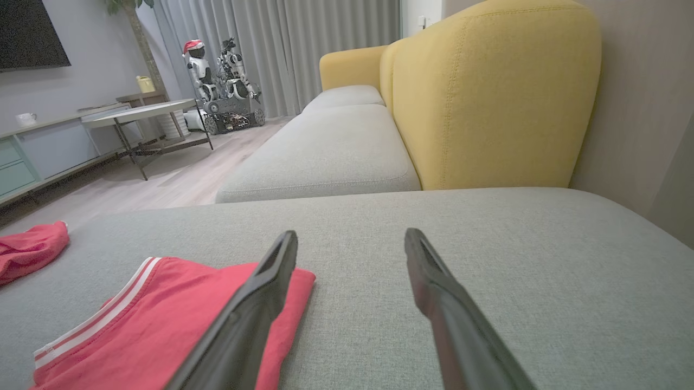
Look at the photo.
between the surface at (529, 112) and the surface at (77, 73) which is further from camera
Tell me briefly.

That would be the surface at (77, 73).

Camera-wise, the surface at (335, 36) or the surface at (148, 172), which is closer? Tell me briefly.

Pretty sure it's the surface at (148, 172).

Between the surface at (111, 31) and the surface at (385, 278), which is at greater depth? Tell me briefly.

Probably the surface at (111, 31).

Find the distance between the surface at (385, 278) and the surface at (77, 73). Tell me briefly.

They're about 3.5 m apart.

